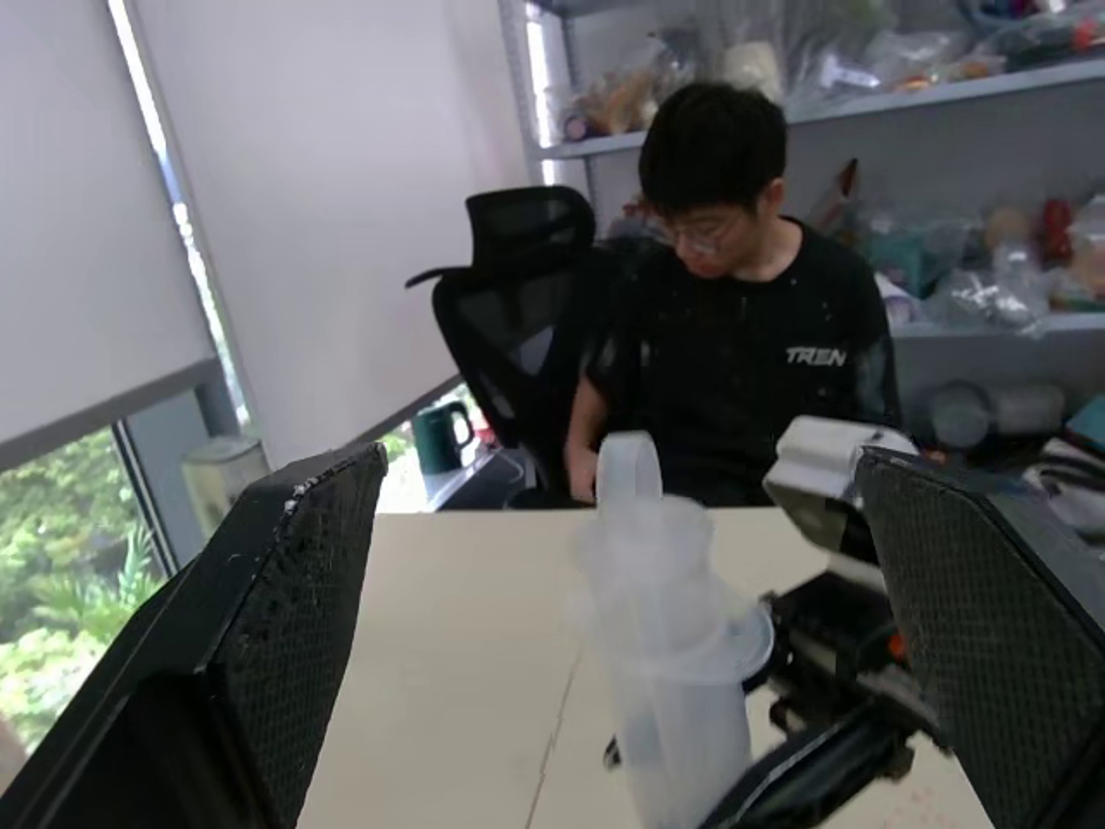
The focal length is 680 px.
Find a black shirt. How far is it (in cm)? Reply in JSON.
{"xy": [708, 363], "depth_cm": 99.3}
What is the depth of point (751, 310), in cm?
95.8
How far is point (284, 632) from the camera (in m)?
0.068
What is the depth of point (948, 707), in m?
0.081
